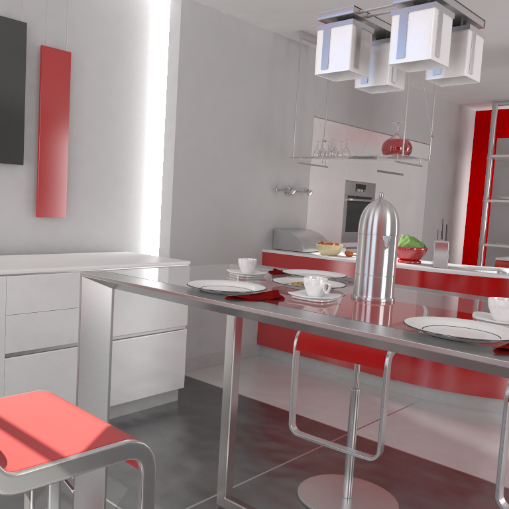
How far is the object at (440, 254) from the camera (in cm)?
397.7
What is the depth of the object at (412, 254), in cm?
419.7
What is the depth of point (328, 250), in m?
4.504
